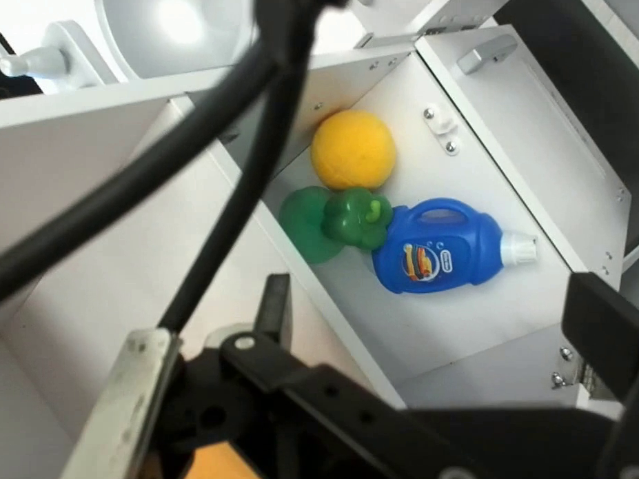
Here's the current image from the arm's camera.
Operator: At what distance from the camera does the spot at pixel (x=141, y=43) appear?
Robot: About 0.411 meters.
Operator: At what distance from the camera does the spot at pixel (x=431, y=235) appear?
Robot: About 0.380 meters.
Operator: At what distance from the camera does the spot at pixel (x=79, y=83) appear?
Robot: About 0.439 meters.
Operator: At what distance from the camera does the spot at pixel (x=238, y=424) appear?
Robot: About 0.117 meters.
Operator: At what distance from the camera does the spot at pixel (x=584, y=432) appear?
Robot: About 0.087 meters.
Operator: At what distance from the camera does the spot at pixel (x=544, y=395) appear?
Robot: About 0.340 meters.
